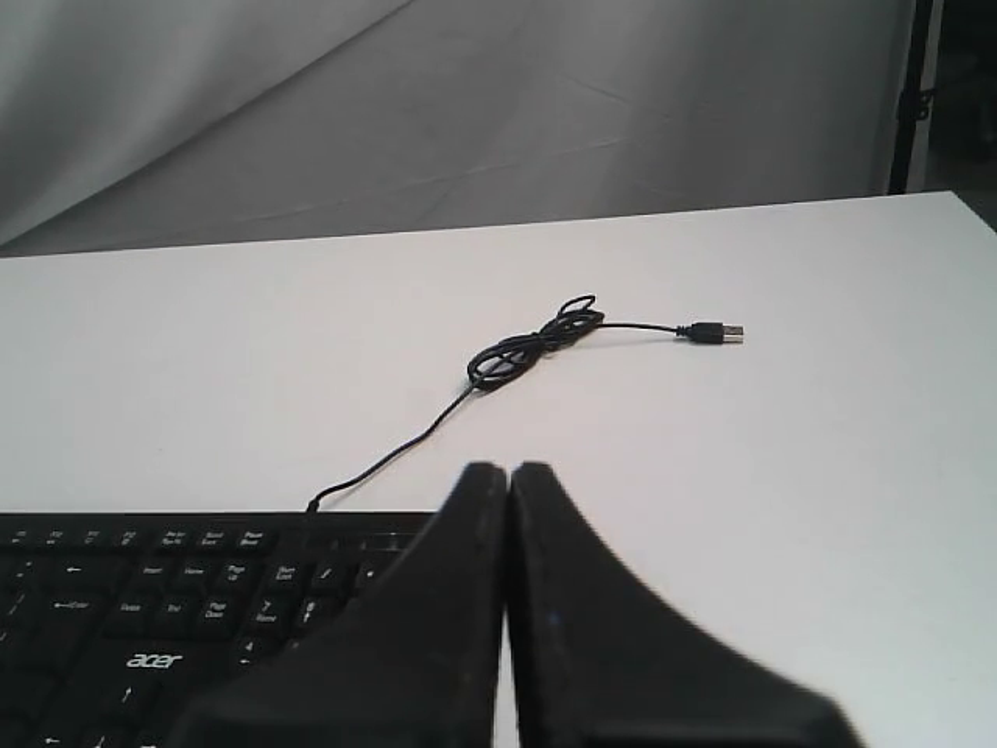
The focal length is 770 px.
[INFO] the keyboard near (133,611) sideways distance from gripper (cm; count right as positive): -15.3
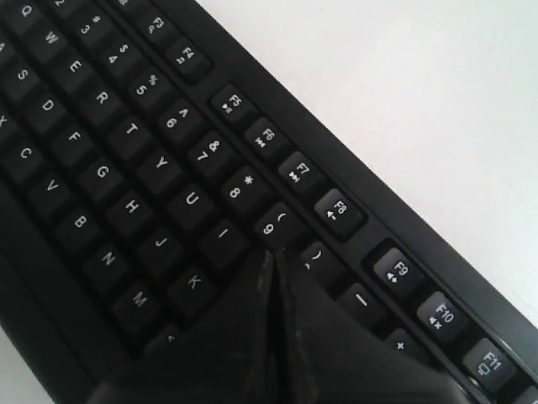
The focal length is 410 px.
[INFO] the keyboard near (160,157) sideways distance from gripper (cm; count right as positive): -4.2
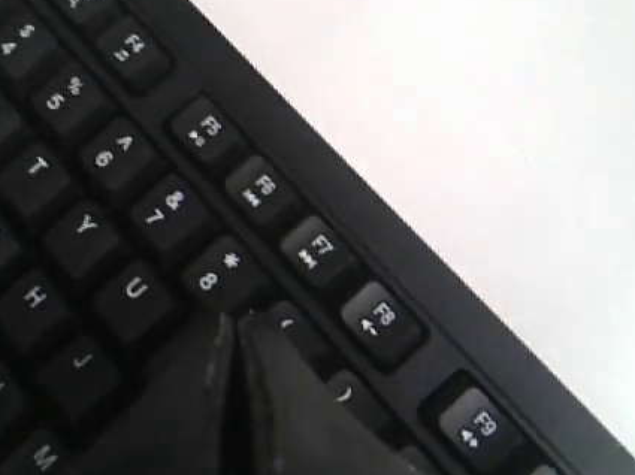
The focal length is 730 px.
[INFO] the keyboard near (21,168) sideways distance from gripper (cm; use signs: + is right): -4.8
